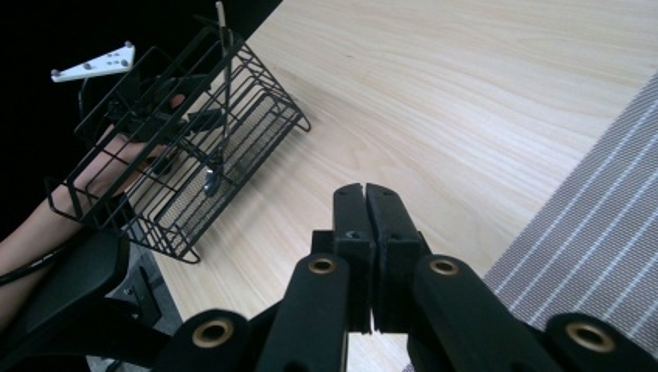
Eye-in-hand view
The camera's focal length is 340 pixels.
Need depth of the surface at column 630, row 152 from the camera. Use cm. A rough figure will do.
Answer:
approximately 23cm
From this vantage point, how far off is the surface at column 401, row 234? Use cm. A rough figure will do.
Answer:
approximately 8cm
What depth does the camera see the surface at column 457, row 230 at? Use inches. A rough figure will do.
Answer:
approximately 10in
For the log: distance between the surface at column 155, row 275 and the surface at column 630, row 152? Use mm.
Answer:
approximately 1546mm
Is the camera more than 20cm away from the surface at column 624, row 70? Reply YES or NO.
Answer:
YES
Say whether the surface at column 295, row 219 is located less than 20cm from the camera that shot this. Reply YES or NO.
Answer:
NO
